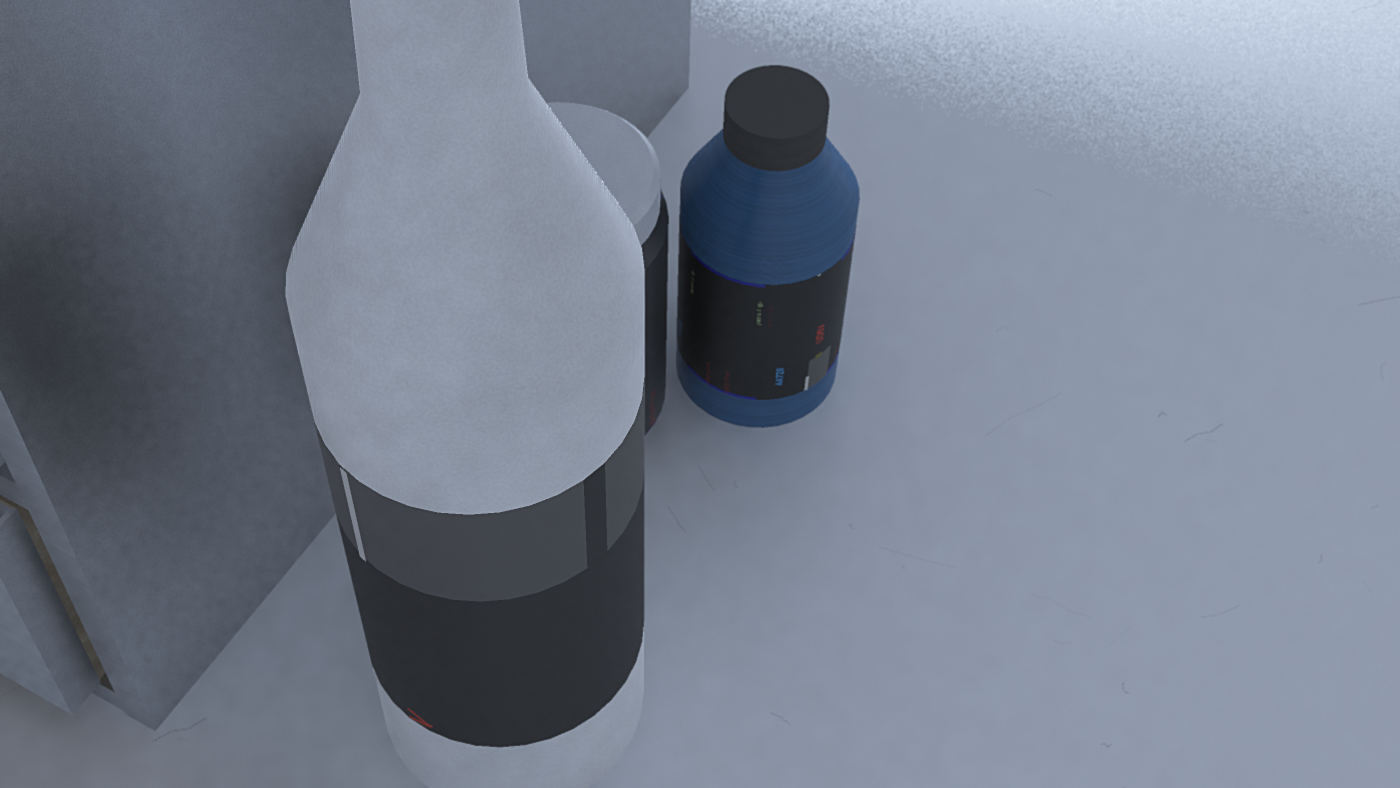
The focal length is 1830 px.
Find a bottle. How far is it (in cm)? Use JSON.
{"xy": [765, 254], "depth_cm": 53.2}
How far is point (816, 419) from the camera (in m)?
0.601
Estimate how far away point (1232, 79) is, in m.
0.706
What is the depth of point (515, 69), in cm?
33.7
